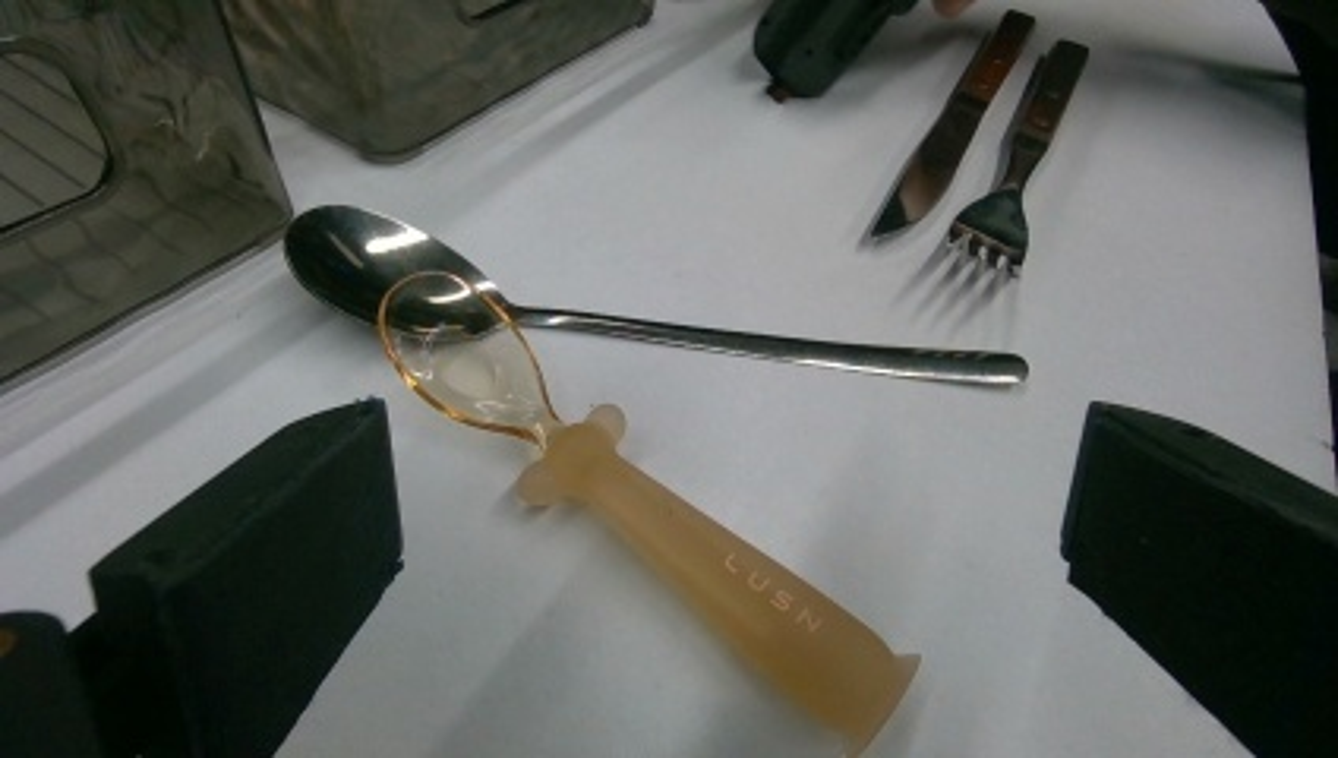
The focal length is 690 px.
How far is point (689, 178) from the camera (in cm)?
22.1
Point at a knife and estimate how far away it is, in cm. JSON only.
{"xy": [932, 165], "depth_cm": 23.6}
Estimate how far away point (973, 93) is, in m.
0.27
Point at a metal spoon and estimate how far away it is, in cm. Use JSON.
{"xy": [355, 251], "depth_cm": 15.4}
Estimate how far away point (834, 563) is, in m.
0.14
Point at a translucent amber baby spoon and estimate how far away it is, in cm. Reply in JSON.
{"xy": [465, 364], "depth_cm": 15.9}
